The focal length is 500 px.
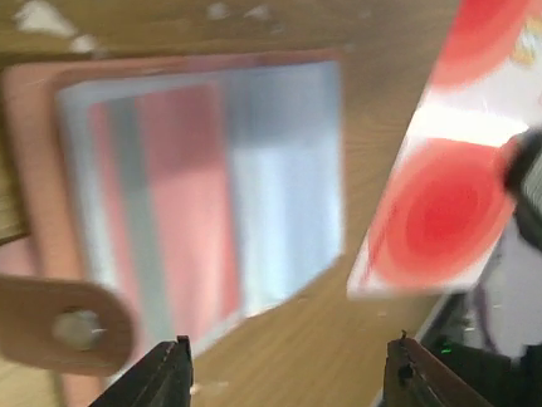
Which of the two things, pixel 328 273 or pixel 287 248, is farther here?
pixel 328 273

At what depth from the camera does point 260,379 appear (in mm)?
222

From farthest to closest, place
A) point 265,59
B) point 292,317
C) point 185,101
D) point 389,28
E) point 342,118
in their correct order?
point 389,28 → point 342,118 → point 292,317 → point 265,59 → point 185,101

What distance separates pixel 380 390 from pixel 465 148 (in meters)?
0.268

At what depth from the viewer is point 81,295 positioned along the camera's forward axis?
9.9 cm

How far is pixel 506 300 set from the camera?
675 mm

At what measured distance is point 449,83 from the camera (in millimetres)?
114

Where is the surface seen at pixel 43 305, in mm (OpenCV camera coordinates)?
(-47, 21, 103)

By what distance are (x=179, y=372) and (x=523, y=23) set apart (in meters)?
0.108

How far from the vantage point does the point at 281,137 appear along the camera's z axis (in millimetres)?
200

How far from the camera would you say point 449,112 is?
4.66 inches

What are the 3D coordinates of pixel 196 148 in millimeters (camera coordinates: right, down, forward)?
(-24, -18, 162)

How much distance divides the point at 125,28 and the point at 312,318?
17.0cm

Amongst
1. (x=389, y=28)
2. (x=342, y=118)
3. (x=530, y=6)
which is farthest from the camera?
(x=389, y=28)

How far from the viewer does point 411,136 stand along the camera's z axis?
118 millimetres

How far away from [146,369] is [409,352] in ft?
0.144

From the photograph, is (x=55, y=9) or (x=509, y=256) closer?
(x=55, y=9)

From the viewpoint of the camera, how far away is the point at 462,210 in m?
0.137

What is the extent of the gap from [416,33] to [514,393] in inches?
10.72

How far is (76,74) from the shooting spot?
0.433ft

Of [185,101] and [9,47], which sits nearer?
[9,47]

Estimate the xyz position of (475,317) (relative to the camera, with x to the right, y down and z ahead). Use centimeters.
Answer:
(21.7, 12.1, 51.8)

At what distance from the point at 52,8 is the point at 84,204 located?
51 millimetres
